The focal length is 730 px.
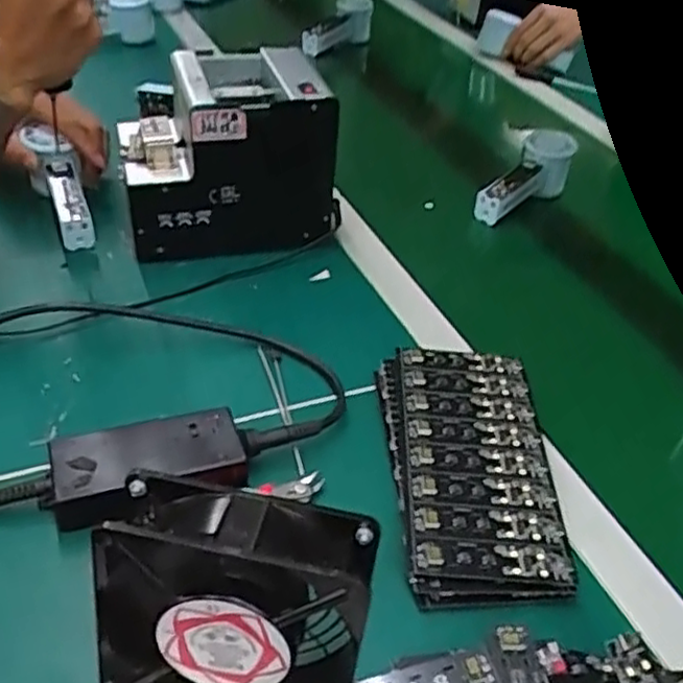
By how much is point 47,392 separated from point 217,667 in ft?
0.913

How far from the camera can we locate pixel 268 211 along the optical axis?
0.659 meters

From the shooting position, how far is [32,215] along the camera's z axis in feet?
2.358

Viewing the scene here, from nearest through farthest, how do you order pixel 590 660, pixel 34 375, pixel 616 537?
pixel 590 660, pixel 616 537, pixel 34 375

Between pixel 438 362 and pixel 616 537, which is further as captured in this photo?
pixel 438 362

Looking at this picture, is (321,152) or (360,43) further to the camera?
(360,43)

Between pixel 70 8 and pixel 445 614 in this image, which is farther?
pixel 70 8

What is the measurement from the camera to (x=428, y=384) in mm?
535

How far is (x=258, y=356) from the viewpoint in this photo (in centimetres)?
56.7

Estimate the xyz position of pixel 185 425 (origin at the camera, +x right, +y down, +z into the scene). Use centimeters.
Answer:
(-10.1, 5.4, 47.0)

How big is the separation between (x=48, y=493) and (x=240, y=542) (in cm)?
19.8

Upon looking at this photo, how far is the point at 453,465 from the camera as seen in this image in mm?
479

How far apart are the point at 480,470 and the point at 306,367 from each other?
160mm

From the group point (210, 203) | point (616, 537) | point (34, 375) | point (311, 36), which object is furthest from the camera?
point (311, 36)

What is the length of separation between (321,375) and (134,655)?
259 millimetres

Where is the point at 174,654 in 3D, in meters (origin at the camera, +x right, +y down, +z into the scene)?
(-0.076, 0.143, 0.331)

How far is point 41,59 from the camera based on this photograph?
1.807ft

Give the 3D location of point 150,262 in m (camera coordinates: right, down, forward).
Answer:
(-0.174, -0.072, 0.664)

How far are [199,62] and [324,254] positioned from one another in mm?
210

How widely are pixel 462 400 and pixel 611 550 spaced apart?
14.1 cm

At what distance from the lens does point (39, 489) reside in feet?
1.438

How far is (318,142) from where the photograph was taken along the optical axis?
630mm

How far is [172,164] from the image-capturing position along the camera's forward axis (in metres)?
0.638
